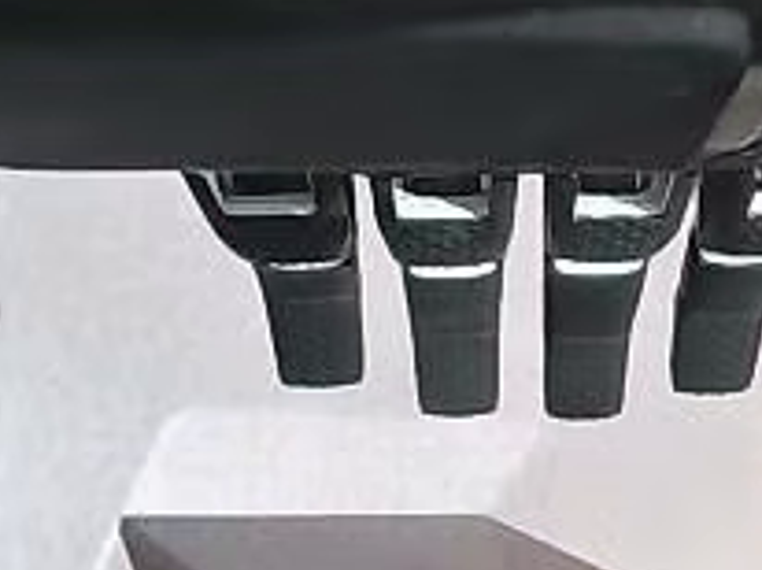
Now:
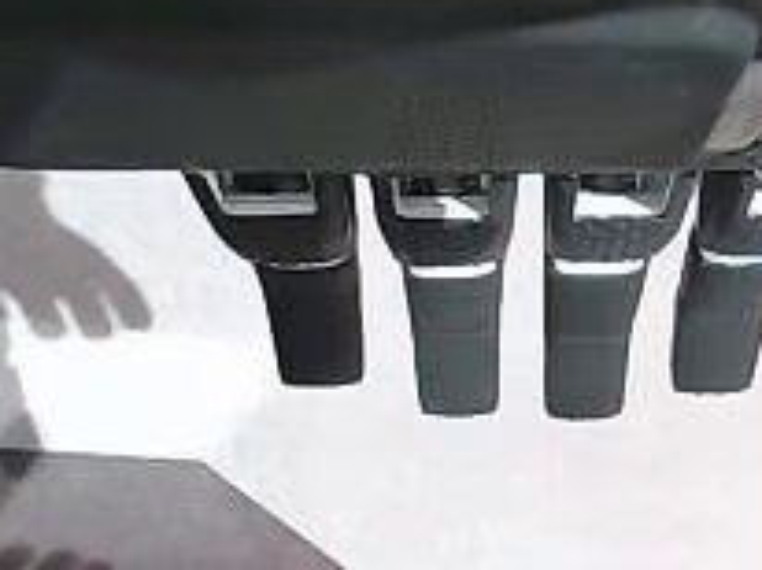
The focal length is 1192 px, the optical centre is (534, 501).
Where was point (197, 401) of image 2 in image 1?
[493, 471]
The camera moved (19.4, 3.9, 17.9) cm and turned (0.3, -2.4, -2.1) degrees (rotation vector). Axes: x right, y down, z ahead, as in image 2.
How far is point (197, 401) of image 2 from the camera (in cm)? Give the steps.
Match in image 1: (493, 471)
Lens distortion: small
With the camera's turn undone = (493, 471) rotated by (-0.3, 2.4, 2.1) degrees = (544, 477)
Shift in x = 544 - 197 = 347 px
Pixels from centre = 544 - 534 = 10 px
Depth = (focal length * move right - pixels from centre * move ahead) / shift = (1192 * 19.4 - 10 * 17.9) / 347 = (23124.8 - 179) / 347 = 22945.8 / 347 = 66.1 cm
